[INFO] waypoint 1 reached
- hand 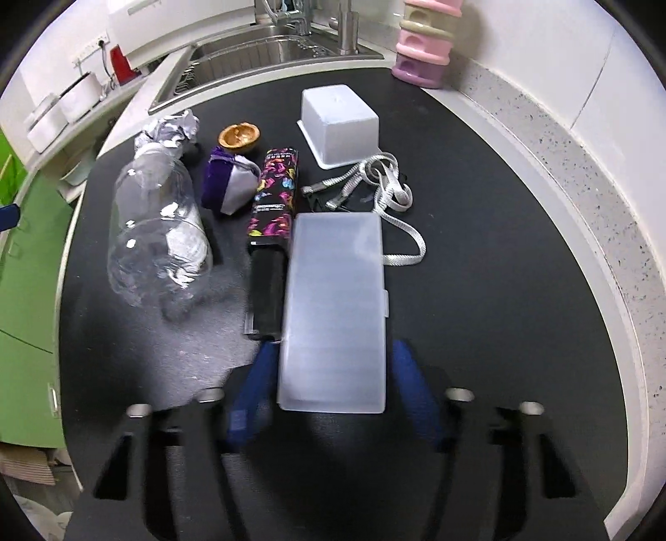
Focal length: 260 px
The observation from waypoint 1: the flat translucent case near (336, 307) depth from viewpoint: 12.0 centimetres.
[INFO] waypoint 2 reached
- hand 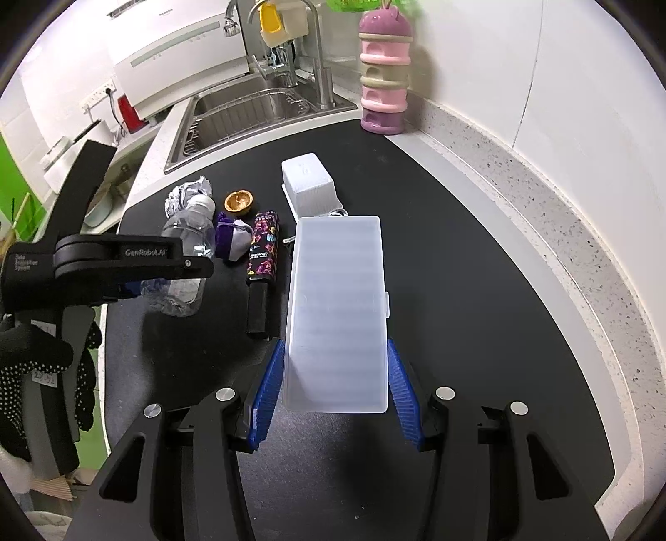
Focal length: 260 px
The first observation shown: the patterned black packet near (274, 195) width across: 2.2 centimetres.
